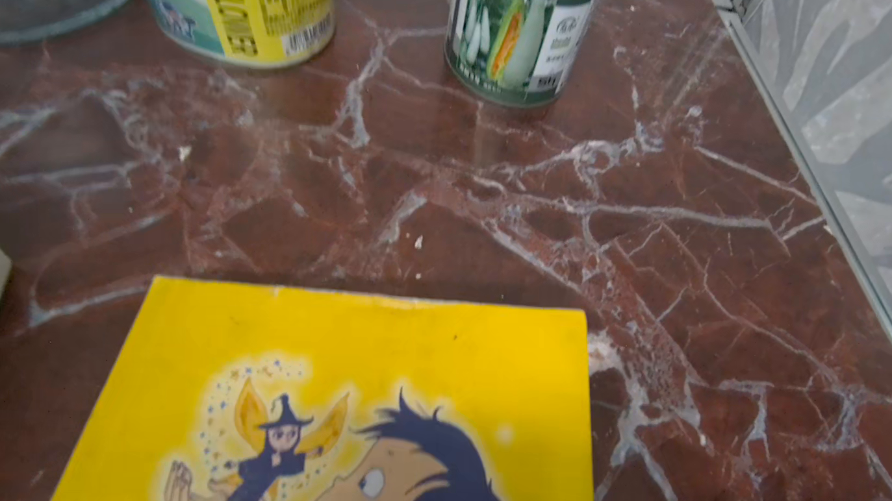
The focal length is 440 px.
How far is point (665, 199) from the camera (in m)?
0.24
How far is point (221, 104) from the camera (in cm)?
19.9
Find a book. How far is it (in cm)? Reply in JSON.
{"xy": [386, 419], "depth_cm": 13.7}
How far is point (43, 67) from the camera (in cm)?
18.6
